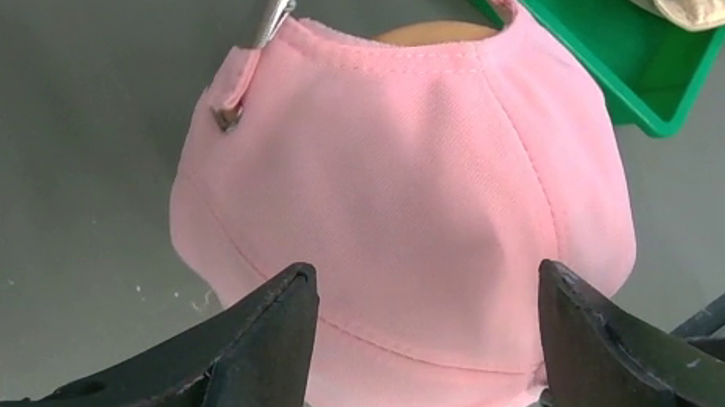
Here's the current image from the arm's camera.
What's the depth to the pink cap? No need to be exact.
The distance from the camera to the pink cap is 17 centimetres.
